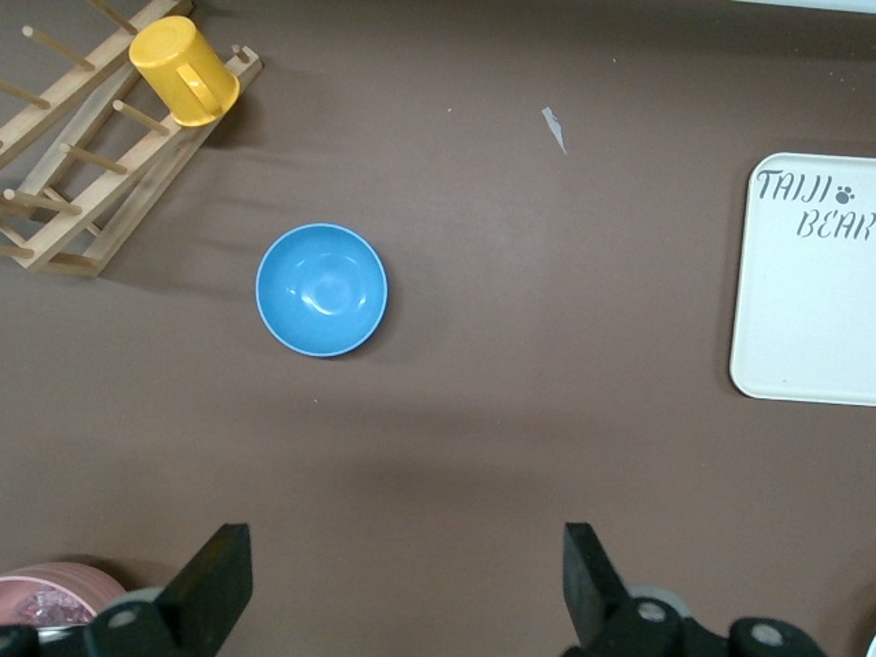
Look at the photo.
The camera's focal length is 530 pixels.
Operator: If this photo were flipped top to bottom, which half would the part of the pink bowl at 89,585 appear in, right or left?
Robot: left
Operator: Which direction, left or right, would you tug the pink bowl at 89,585 to get it nearer the middle of the image?
Robot: right
